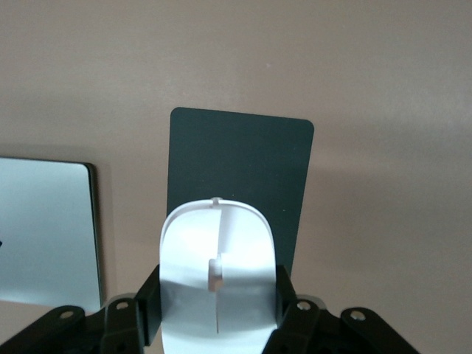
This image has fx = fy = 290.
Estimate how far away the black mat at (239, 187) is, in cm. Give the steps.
Physical size ≈ 16.3 cm
Endpoints: (168, 176), (302, 197)
Size in the image = √((302 - 168)² + (197 - 176)²) = 136 px
Depth = focal length · physical size / size in the image = 290 · 16.3 / 136 = 34.8 cm
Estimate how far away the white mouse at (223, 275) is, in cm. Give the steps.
Physical size ≈ 5.3 cm
Endpoints: (160, 277), (274, 275)
Size in the image = √((274 - 160)² + (277 - 275)²) = 114 px
Depth = focal length · physical size / size in the image = 290 · 5.3 / 114 = 13.5 cm
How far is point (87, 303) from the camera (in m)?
0.399
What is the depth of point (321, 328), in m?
0.107
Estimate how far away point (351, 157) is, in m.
0.321
